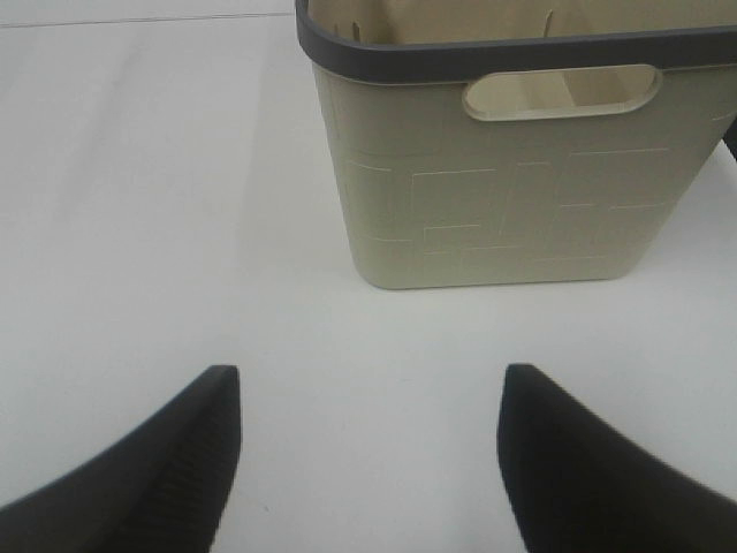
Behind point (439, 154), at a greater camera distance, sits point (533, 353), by 8.2 cm.
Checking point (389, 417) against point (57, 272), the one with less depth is point (389, 417).
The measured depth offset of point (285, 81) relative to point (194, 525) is 48.8 cm.
